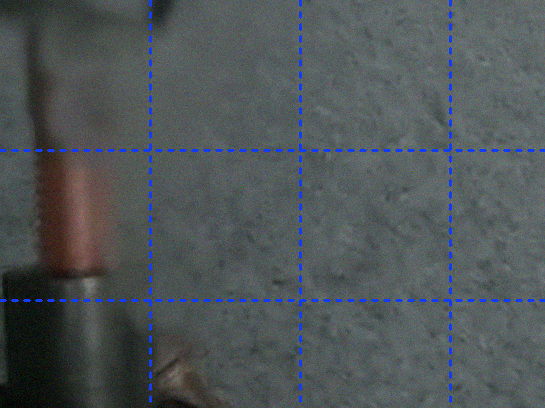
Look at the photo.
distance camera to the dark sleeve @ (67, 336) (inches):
4.0
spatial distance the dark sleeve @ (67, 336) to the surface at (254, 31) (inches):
8.4
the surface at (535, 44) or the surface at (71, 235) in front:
surface at (71, 235)
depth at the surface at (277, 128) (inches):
11.0
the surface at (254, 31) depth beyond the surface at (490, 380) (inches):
1.8
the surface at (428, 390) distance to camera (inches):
9.6
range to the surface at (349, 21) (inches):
13.0
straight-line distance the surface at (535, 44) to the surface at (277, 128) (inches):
5.6
